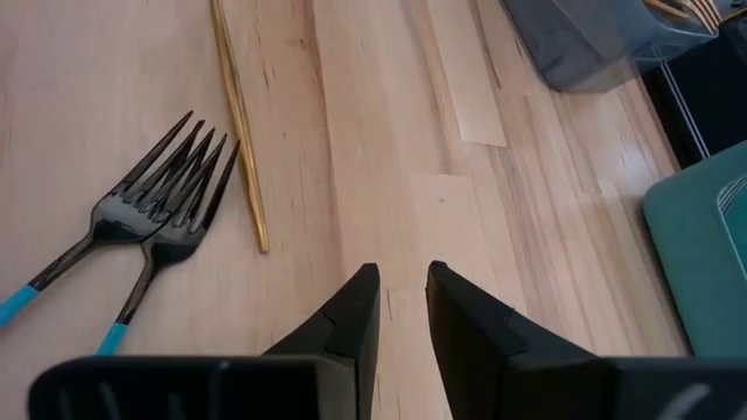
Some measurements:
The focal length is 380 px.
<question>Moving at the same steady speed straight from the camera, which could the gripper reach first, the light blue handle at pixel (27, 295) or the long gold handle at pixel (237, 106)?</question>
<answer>the light blue handle</answer>
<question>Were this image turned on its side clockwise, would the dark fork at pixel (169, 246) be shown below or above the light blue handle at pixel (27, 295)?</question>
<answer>below</answer>
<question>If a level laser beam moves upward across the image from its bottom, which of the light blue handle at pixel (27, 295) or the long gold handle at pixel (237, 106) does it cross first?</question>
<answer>the light blue handle</answer>
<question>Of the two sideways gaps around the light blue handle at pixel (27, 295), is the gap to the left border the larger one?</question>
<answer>no</answer>
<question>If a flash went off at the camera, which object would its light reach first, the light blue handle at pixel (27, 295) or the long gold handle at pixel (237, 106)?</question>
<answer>the light blue handle</answer>
